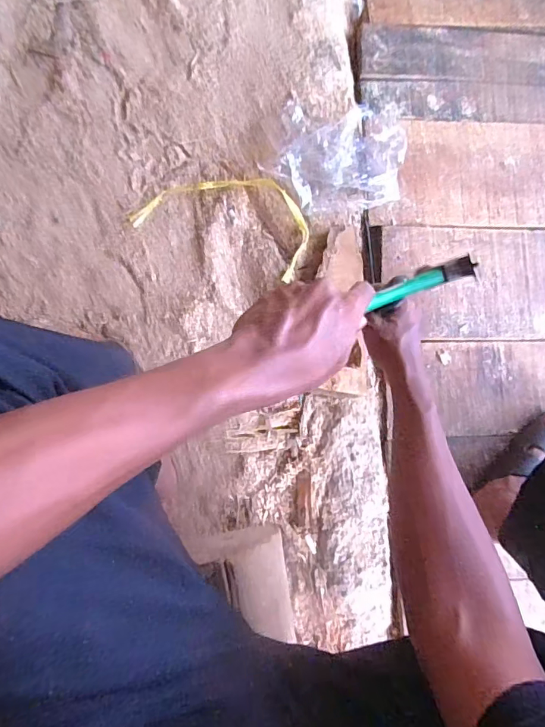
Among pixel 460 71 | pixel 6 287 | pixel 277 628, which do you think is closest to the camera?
pixel 277 628

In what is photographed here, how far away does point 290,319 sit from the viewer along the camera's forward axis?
0.326 m

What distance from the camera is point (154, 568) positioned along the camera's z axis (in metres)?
0.385

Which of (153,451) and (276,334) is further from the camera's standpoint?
(276,334)

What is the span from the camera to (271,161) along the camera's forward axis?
2.455 feet

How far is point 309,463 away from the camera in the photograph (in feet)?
2.302

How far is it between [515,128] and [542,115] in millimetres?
59

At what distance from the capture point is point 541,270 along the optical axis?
756 millimetres

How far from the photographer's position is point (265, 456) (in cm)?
71.6

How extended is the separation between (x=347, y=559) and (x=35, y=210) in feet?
2.380

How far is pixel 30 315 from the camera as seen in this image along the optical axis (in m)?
0.708

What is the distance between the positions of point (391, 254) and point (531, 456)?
361mm

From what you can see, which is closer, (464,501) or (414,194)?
(464,501)

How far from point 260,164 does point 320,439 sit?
0.453 m

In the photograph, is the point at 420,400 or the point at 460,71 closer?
the point at 420,400

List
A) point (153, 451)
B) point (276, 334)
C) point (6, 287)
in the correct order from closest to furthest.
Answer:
point (153, 451) → point (276, 334) → point (6, 287)

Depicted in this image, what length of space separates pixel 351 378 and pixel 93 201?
0.502 meters

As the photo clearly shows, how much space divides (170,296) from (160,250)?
7.7cm

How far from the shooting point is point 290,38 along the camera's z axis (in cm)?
76.7

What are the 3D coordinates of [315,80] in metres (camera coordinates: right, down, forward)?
(0.070, -0.467, 0.757)

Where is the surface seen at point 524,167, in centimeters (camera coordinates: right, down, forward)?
(42.4, -33.0, 77.2)

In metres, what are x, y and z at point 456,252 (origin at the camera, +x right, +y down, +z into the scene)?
(0.296, -0.178, 0.738)

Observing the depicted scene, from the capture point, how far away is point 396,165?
28.25 inches
